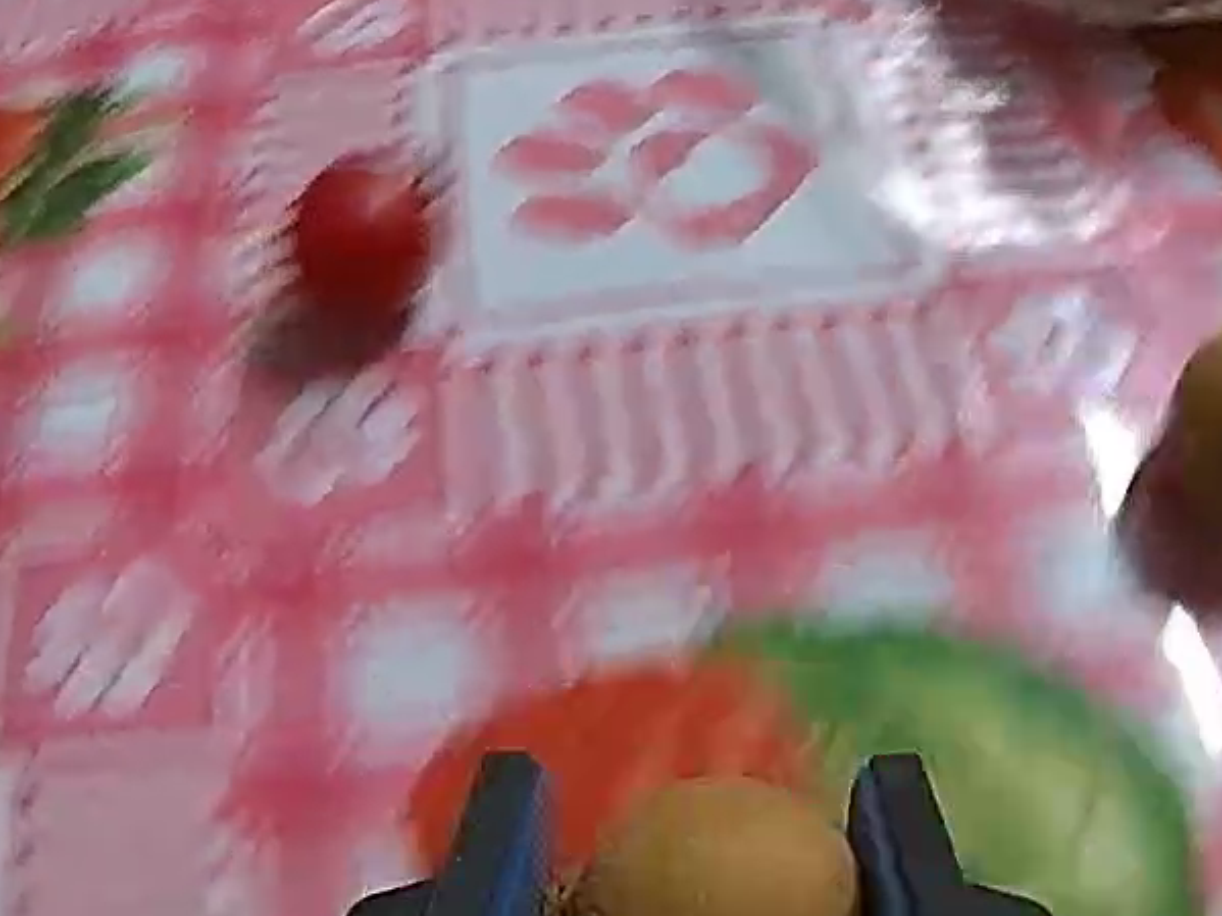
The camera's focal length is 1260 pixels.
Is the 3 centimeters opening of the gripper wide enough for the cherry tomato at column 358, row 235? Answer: yes
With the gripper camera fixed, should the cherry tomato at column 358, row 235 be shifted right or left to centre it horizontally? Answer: right
